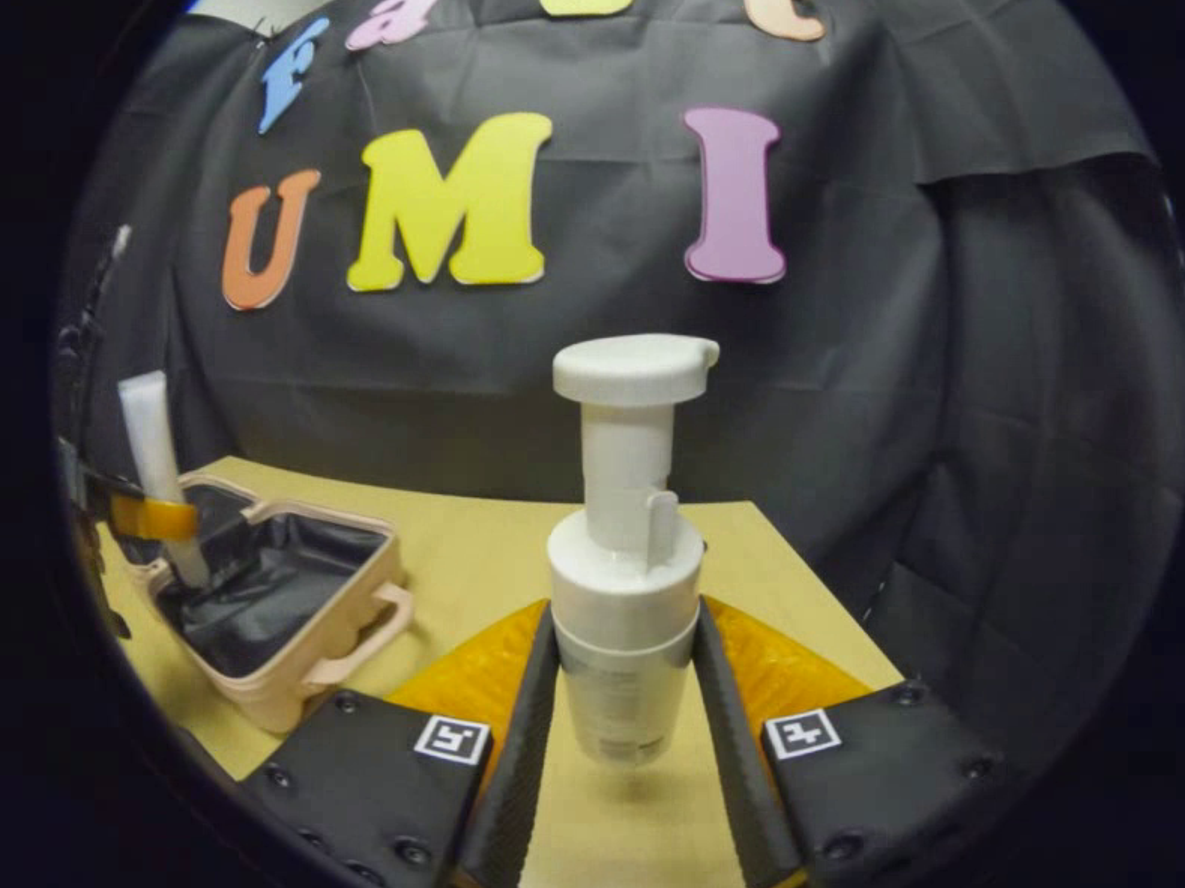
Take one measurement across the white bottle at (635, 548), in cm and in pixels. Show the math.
Physical size ≈ 3.6 cm
Opposite edges: (549, 542), (702, 554)
Size in pixels = √((702 - 549)² + (554 - 542)²) = 153 px
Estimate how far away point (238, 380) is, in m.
0.806
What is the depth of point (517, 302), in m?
0.772
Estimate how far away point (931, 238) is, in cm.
74.4
